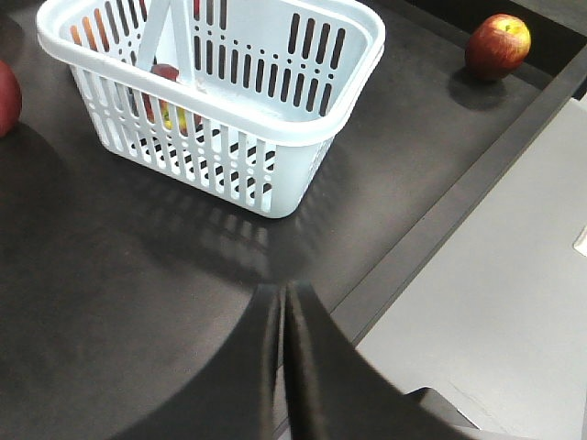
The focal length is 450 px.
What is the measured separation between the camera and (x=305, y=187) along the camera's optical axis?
450mm

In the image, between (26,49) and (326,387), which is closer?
(326,387)

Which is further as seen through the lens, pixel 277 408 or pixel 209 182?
pixel 209 182

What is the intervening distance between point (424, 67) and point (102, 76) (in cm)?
45.3

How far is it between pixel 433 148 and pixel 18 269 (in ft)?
1.485

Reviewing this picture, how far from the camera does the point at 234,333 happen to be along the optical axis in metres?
0.090

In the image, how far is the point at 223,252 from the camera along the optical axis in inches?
17.00

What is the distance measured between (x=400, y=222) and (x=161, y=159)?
0.848 feet

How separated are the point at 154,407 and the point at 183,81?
37.2 centimetres

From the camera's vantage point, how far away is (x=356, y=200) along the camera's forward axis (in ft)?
1.599

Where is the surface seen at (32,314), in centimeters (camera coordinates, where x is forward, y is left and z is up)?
(37.7, 21.0, -9.0)

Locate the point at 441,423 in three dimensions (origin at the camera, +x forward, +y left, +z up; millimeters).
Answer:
(62, -21, -29)

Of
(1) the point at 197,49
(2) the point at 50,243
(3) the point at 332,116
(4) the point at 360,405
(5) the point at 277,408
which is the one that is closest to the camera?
(4) the point at 360,405

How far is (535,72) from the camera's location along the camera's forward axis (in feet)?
2.158

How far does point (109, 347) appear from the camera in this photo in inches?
14.52

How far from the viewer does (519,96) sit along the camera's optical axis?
2.041 ft

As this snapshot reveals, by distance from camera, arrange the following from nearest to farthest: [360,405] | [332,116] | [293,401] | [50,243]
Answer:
[360,405] → [293,401] → [332,116] → [50,243]

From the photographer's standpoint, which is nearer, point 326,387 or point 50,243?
point 326,387

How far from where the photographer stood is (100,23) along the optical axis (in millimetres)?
439

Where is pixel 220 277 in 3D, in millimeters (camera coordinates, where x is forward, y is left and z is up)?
(416, 60, -67)

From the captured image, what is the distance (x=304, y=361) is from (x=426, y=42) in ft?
2.270

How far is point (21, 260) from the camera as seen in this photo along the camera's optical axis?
404 millimetres

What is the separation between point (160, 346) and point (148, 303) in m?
0.040
